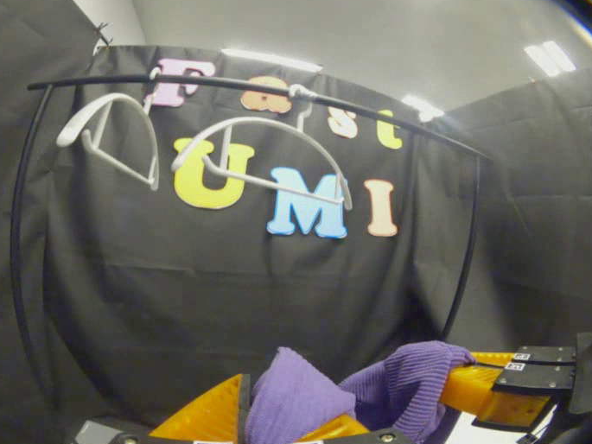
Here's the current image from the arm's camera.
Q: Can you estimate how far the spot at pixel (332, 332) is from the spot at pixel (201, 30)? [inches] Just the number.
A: 127.6
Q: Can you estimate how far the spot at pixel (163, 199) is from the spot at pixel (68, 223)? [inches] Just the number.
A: 15.1
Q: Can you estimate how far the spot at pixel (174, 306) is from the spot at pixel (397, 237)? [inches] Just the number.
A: 37.6
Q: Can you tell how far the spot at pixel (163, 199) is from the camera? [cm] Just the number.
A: 90.0
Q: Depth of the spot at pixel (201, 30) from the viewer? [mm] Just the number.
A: 2148
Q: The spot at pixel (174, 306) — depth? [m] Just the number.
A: 0.844
